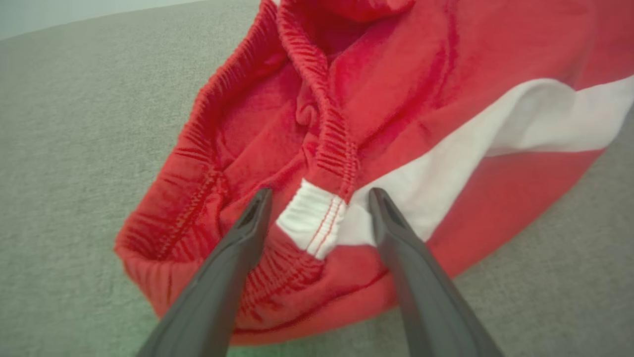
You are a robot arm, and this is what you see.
Give me the range from the camera to point x=304, y=124. Give it in metres. A rough figure will do. Just the number.
0.12

From the elastic waistband seen at x=317, y=222, how far is point x=304, y=124? Give it in metres. A rough figure will do. Just the number.
0.05

0.045 m: is the elastic waistband seen at x=317, y=222 farther than that from the camera? Write 1 for yes and 0 for no.
1

Estimate the real-world distance between point x=323, y=333 and point x=322, y=132. Give it in metres. A rough figure will do. Just the number.
0.08

